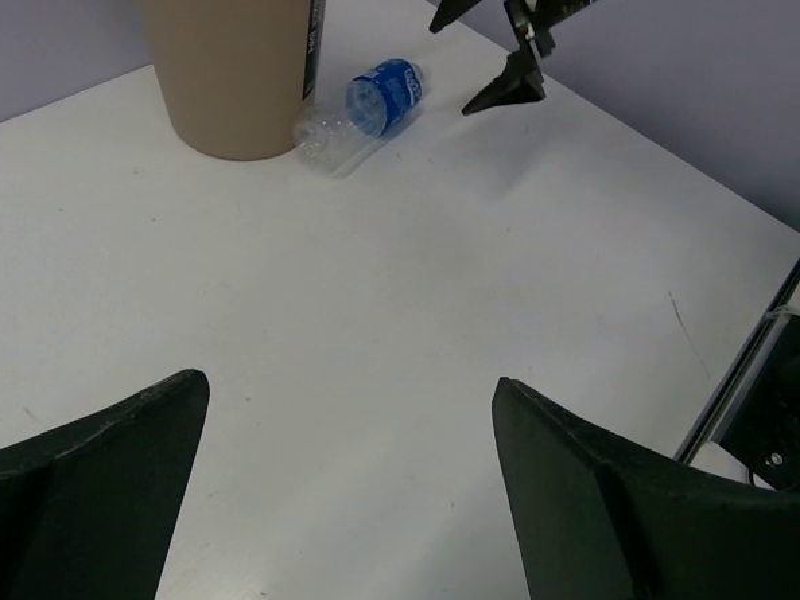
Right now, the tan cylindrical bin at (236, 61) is 16.2 inches from the gripper tips.
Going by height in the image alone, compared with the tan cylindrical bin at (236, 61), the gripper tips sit lower.
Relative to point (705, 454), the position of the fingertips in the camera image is higher.
